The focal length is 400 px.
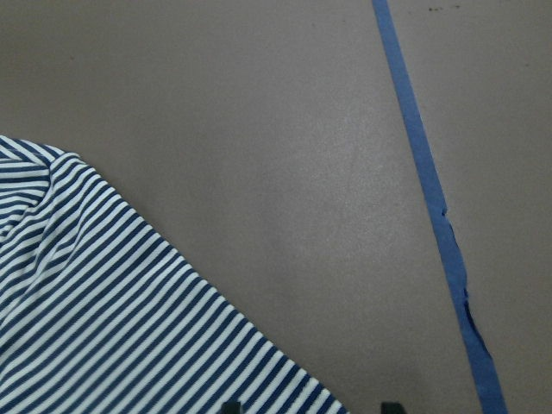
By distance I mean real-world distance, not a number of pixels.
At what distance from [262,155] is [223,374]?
11.8cm

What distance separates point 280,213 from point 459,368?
110 mm

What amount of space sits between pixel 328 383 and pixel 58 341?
0.423ft

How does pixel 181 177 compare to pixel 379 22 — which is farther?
pixel 379 22

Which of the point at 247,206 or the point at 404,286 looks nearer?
the point at 404,286

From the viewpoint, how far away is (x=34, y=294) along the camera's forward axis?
0.650 feet

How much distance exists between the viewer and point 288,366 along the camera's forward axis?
0.179 metres

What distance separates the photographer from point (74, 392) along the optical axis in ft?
0.591

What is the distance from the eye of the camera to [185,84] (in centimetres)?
25.9

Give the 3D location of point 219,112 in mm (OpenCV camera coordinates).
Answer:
(-36, -58, 247)

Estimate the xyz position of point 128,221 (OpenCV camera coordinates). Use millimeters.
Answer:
(-79, 8, 214)

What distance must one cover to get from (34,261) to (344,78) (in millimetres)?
206

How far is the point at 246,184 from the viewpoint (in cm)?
22.3

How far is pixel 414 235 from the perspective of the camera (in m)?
0.202

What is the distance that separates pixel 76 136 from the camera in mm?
248

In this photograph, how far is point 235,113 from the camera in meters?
0.246

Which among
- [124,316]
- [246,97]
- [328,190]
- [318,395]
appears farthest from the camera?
[246,97]

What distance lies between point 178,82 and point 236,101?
0.143ft

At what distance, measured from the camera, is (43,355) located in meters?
0.188

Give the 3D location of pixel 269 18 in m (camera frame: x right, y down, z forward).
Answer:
(-0.005, -0.131, 0.280)

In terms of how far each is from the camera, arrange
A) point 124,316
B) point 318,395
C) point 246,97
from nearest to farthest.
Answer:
point 318,395
point 124,316
point 246,97

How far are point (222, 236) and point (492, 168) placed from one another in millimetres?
149

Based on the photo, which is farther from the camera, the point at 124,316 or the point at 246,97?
the point at 246,97
